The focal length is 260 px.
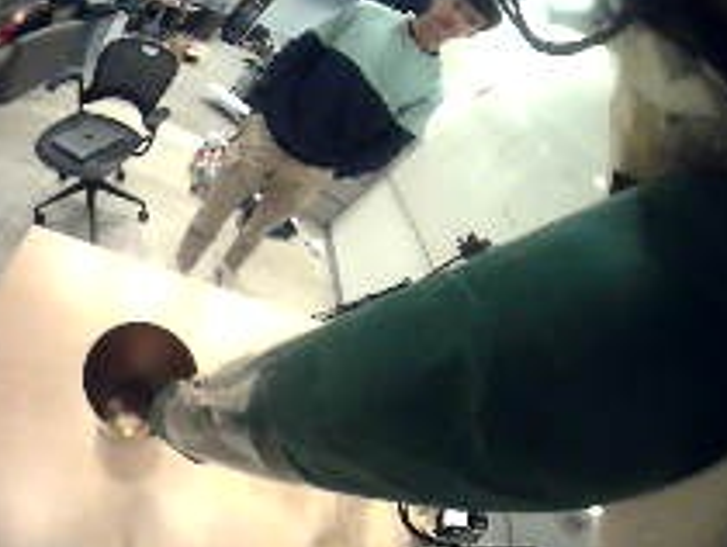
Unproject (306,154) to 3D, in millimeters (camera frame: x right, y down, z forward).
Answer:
(-190, -435, 894)

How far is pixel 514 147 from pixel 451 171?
47.0 cm

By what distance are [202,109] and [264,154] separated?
291.2cm

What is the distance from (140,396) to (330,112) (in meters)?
0.874

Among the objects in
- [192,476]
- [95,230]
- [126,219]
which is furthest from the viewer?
[126,219]

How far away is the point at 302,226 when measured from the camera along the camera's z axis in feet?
8.571

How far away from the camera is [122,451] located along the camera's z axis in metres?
0.214

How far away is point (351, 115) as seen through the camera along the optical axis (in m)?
0.774

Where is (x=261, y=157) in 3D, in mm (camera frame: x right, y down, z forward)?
(-385, -476, 957)

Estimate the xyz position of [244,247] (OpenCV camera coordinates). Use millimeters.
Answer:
(-648, -160, 1342)

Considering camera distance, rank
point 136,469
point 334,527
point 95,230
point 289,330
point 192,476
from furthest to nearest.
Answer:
1. point 95,230
2. point 289,330
3. point 334,527
4. point 192,476
5. point 136,469

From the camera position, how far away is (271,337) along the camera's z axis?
1.901 feet

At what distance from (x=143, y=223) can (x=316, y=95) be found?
1.350 metres

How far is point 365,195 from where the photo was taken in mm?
2489

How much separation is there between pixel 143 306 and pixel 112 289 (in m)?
0.069

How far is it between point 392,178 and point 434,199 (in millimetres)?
576

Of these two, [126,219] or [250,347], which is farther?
[126,219]

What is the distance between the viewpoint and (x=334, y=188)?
8.289 ft

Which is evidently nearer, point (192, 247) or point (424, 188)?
point (192, 247)

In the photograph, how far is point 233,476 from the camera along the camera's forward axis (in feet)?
1.056

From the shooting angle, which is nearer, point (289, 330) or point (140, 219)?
point (289, 330)

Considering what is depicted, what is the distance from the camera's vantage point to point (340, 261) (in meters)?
2.377

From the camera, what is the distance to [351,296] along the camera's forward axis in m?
2.097
